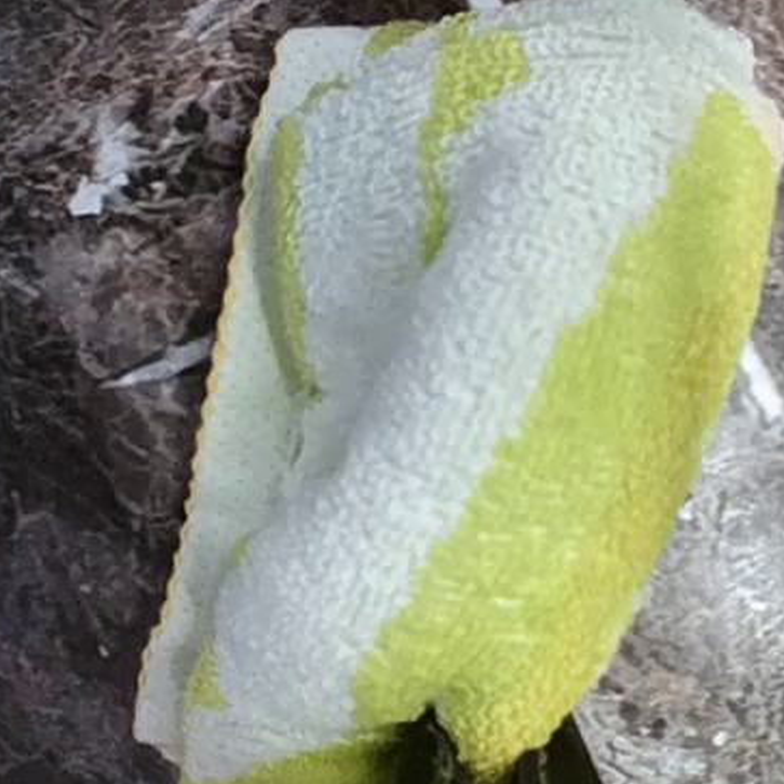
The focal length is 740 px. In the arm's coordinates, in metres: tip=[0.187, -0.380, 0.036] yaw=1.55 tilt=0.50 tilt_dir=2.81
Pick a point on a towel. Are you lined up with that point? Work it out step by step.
Towel: at (502, 253)
Going straight down, the gripper lands at: (494, 719)
Error right in the picture ≈ -0.003 m
Error up in the picture ≈ 0.059 m
Picture right, in the arm's axes = (cos(yaw), sin(yaw)) = (cos(1.55), sin(1.55)) = (0.021, 1.000)
Picture up, in the arm's axes = (-sin(yaw), cos(yaw)) = (-1.000, 0.021)
Move = error right * picture right + error up * picture up = -0.003 * (0.021, 1.000) + 0.059 * (-1.000, 0.021) = (-0.059, -0.002) m
Target = tip + move = (0.187, -0.380) + (-0.059, -0.002) = (0.128, -0.382) m
Length of the move = sqrt((-0.059)^2 + (-0.002)^2) = 0.059 m
Lined up (within 0.02 m)? 0.059 >= 0.02, so no
